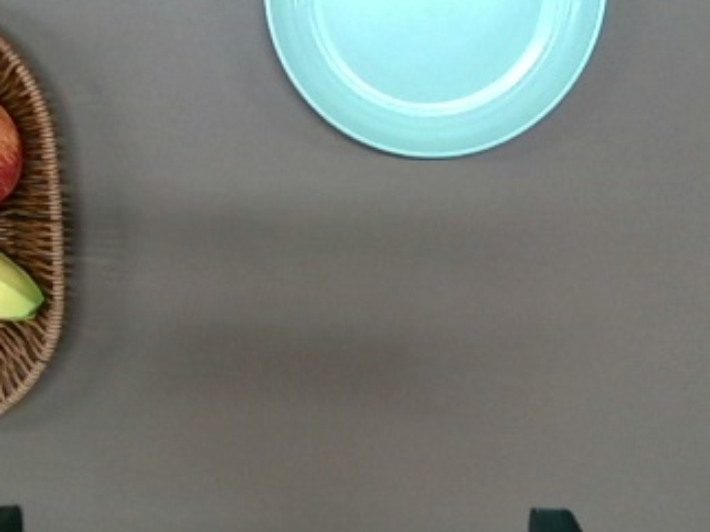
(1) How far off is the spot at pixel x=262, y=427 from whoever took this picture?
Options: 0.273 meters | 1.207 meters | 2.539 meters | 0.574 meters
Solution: 0.574 meters
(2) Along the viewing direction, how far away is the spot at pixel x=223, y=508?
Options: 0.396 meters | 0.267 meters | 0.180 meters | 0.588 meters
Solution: 0.588 meters
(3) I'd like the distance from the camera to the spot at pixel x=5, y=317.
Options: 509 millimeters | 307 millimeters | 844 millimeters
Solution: 509 millimeters
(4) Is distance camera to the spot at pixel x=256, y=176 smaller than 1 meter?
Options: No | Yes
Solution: Yes
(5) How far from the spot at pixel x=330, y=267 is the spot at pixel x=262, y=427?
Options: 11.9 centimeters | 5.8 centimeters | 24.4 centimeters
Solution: 11.9 centimeters
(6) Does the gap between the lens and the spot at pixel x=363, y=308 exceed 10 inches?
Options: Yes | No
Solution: Yes
